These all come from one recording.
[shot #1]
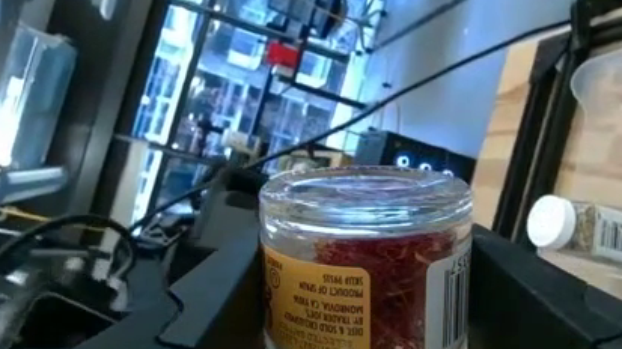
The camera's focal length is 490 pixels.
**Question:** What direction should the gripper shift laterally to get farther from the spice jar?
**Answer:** left

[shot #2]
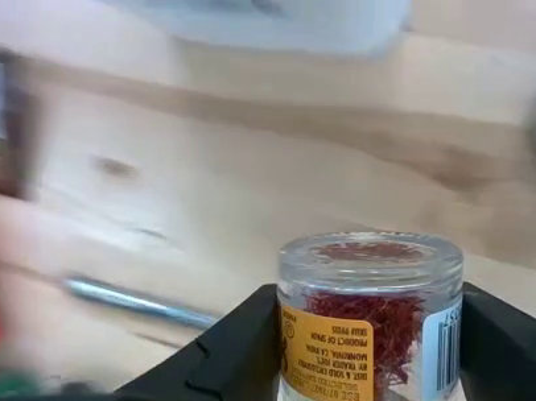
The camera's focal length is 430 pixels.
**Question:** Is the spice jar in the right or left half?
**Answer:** right

